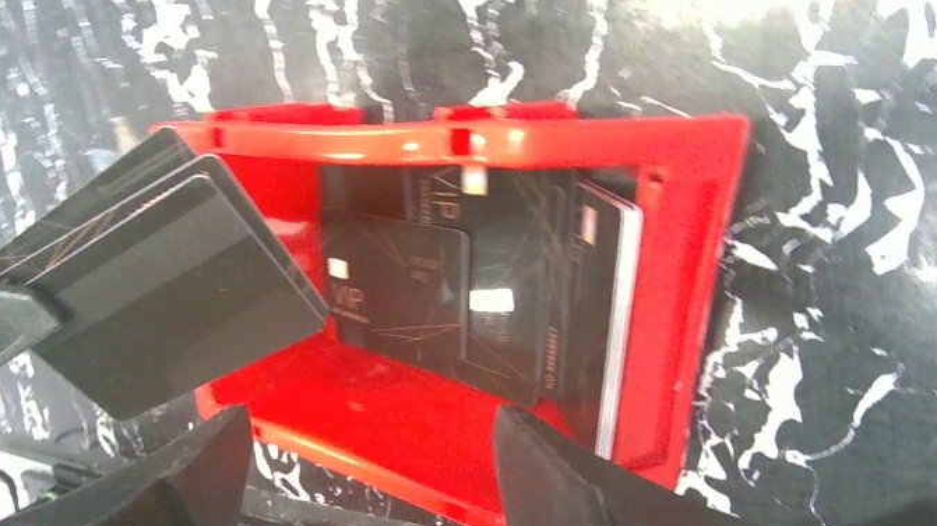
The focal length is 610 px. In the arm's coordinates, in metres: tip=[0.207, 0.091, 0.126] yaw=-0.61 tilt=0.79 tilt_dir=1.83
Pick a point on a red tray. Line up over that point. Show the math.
Red tray: pixel (380, 420)
Going straight down, the gripper lands at: (532, 310)
Offset right in the picture: about -0.040 m
Offset up in the picture: about -0.042 m
Picture right, in the arm's axes = (cos(yaw), sin(yaw)) = (cos(-0.61), sin(-0.61)) = (0.820, -0.573)
Picture up, in the arm's axes = (-sin(yaw), cos(yaw)) = (0.573, 0.820)
Move = offset right * picture right + offset up * picture up = -0.040 * (0.820, -0.573) + (-0.042) * (0.573, 0.820) = (-0.057, -0.012) m
Target = tip + move = (0.207, 0.091) + (-0.057, -0.012) = (0.150, 0.079) m
Distance to move = sqrt((-0.057)^2 + (-0.012)^2) = 0.058 m
Lined up to begin with (within 0.02 m)? 0.058 >= 0.02, so no
